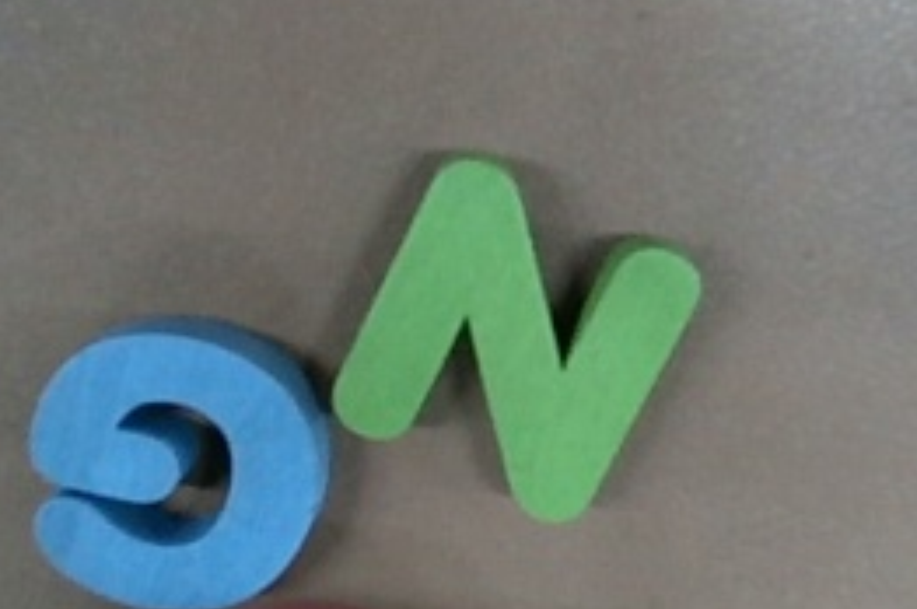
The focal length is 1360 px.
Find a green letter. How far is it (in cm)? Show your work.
Pixel: (460, 274)
Endpoints: (387, 279), (642, 403)
Apparent size = √((642 − 387)² + (403 − 279)²) = 284 px
Physical size ≈ 2.9 cm
Distance = focal length × physical size ÷ apparent size = 1360 × 2.9 ÷ 284 = 13.9 cm
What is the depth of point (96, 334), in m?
0.149
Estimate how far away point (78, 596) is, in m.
0.155
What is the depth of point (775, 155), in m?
0.141
